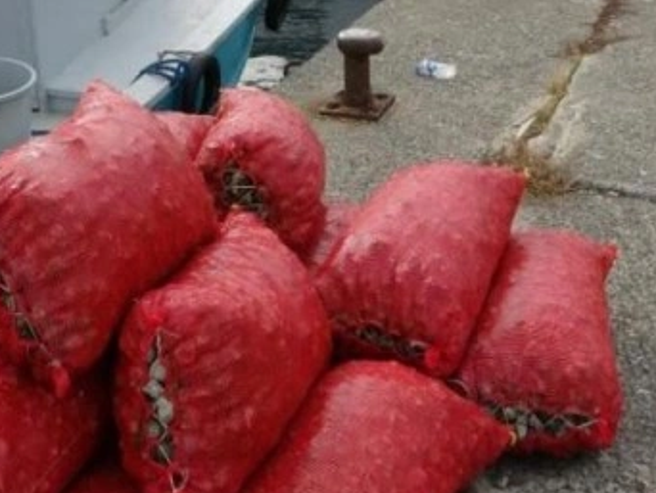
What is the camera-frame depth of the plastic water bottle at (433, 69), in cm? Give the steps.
Opposite edges: (415, 65), (457, 74)
Real size parallel to the image plane ~ 21.9 cm
Size in the image = sqrt((457 - 415)**2 + (74 - 65)**2) = 43 px
Focal length ~ 1030 px
Distance from the camera = focal length * real size / size in the image = 1030 * 21.9 / 43 = 524.6 cm
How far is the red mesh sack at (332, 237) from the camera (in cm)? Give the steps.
Opposite edges: (349, 202), (309, 266)
Real size parallel to the image plane ~ 22.6 cm
Size in the image = sqrt((349 - 309)**2 + (266 - 202)**2) = 75 px
Distance from the camera = focal length * real size / size in the image = 1030 * 22.6 / 75 = 310.4 cm
